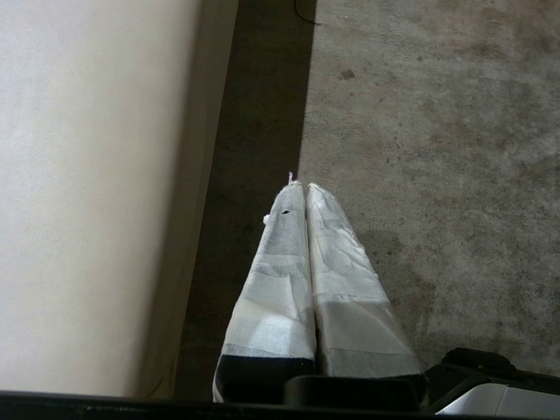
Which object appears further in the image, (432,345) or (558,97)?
(558,97)

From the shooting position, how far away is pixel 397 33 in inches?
28.03

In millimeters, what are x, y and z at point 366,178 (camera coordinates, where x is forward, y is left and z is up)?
(661, -149, 53)

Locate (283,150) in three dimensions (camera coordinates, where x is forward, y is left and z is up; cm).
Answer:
(65.8, -0.5, 10.1)

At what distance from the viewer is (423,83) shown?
2.293ft

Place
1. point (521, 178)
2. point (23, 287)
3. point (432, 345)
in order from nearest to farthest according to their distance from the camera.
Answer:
point (23, 287) < point (432, 345) < point (521, 178)

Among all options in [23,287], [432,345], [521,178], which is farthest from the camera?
[521,178]

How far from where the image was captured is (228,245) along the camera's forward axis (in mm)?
624

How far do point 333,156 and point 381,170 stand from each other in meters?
0.088

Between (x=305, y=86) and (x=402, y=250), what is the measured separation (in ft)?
1.096

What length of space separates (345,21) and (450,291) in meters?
0.520

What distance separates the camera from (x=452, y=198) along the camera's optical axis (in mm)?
666

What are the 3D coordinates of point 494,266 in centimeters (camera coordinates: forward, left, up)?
(65.2, -36.8, -9.7)

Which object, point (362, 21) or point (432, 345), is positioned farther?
point (362, 21)

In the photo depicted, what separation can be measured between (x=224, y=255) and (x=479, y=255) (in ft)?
1.426

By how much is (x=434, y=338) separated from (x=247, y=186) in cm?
40.0

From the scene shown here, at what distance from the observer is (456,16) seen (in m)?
0.726

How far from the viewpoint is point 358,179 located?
0.660 m

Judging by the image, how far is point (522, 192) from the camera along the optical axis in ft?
2.223

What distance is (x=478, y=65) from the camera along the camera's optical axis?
0.713m

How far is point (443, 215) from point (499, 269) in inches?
5.17

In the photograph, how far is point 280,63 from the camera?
68.5 centimetres

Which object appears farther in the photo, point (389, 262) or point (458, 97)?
point (458, 97)
